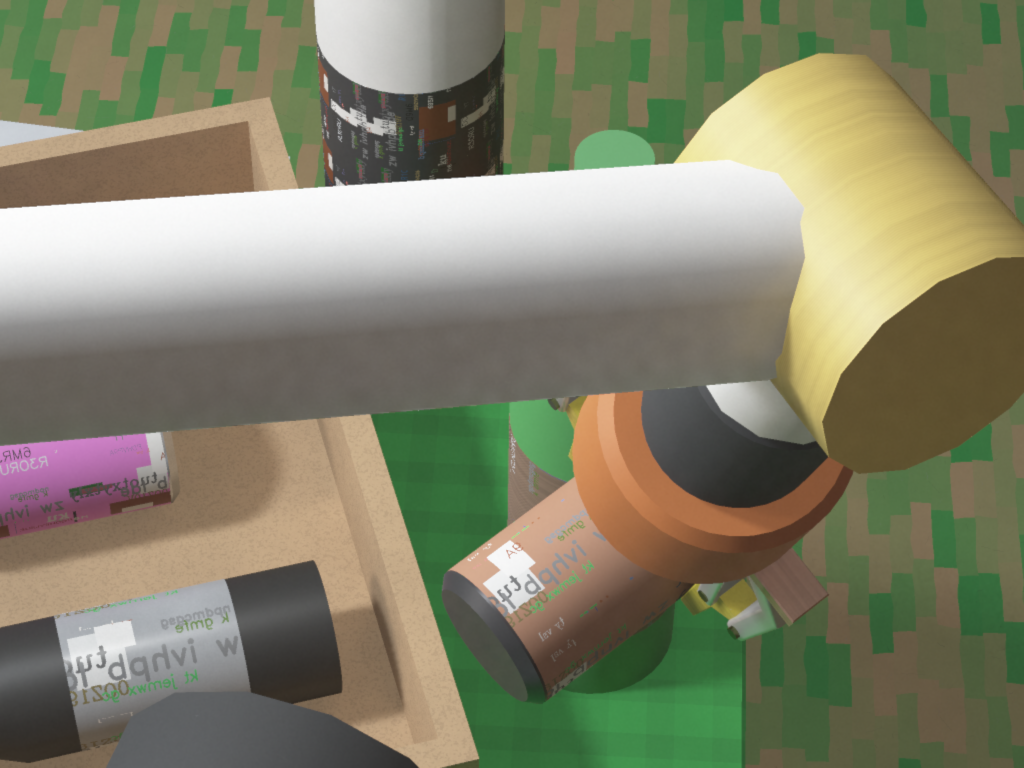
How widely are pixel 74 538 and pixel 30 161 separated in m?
0.191

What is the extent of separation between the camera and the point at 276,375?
1.974 ft

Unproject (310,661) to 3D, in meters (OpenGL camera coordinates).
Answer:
(-0.087, -0.119, -1.192)

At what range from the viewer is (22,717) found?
116.9 centimetres

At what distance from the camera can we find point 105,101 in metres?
2.538

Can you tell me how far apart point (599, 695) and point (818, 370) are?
0.638 meters

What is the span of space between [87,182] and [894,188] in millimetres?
804

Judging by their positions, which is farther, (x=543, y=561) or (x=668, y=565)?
(x=543, y=561)

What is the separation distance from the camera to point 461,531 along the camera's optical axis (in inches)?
51.09

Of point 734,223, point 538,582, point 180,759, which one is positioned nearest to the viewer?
point 180,759

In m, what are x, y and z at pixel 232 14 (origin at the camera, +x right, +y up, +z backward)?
(-0.264, 0.349, -2.616)

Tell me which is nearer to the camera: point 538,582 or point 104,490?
point 538,582

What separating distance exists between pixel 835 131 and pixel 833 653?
1551mm

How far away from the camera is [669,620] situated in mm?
1235

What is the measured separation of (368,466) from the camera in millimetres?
1226

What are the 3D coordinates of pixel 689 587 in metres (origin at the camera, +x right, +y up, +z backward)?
(0.058, -0.067, -0.910)

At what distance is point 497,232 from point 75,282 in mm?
93

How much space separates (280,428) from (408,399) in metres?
0.721

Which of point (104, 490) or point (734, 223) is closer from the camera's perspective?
point (734, 223)

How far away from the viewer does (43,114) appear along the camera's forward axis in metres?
2.527

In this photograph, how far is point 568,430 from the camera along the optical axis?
3.614 feet

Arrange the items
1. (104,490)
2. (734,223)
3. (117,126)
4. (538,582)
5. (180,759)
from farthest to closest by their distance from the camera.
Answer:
1. (117,126)
2. (104,490)
3. (538,582)
4. (734,223)
5. (180,759)

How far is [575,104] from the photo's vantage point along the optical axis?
8.339 feet
